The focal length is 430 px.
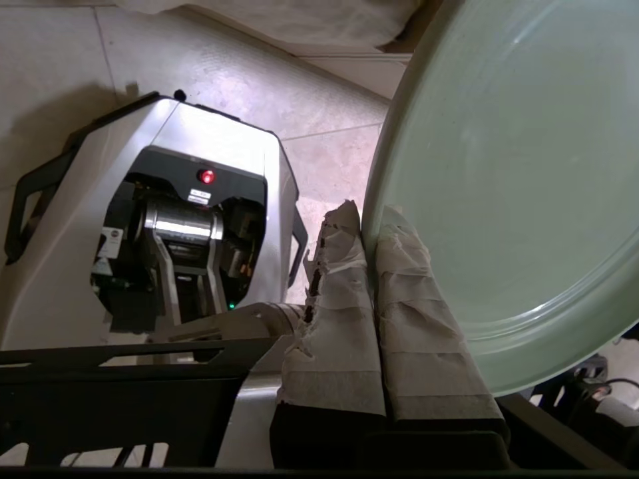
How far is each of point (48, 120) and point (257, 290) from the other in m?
0.570

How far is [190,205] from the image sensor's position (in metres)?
0.909

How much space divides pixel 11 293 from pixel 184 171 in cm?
37.3

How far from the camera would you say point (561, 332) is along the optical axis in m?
0.198

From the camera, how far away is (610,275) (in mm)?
200

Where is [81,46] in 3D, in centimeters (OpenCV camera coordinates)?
(-49.1, -40.0, 90.5)

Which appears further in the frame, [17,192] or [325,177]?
[325,177]

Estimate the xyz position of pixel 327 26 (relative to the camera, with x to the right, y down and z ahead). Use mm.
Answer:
(13, -307, 626)

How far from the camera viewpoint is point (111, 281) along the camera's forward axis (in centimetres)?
96.1

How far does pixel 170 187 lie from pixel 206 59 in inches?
13.91

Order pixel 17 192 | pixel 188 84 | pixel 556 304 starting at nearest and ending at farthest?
pixel 556 304, pixel 17 192, pixel 188 84

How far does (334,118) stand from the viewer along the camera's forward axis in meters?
1.217

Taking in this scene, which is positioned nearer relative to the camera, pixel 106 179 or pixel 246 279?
pixel 106 179

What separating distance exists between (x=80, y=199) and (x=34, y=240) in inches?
4.24

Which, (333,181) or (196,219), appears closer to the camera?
(196,219)

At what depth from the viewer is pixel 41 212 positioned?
784 millimetres

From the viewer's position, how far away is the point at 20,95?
884 mm

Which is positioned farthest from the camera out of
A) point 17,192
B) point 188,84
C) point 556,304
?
point 188,84

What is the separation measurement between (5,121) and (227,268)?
0.536 metres

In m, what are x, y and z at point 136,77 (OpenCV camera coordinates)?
(-0.405, -0.361, 0.974)

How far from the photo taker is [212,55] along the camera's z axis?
102.0 cm

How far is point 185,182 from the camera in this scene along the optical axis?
862 mm

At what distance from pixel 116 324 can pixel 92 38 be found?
630mm
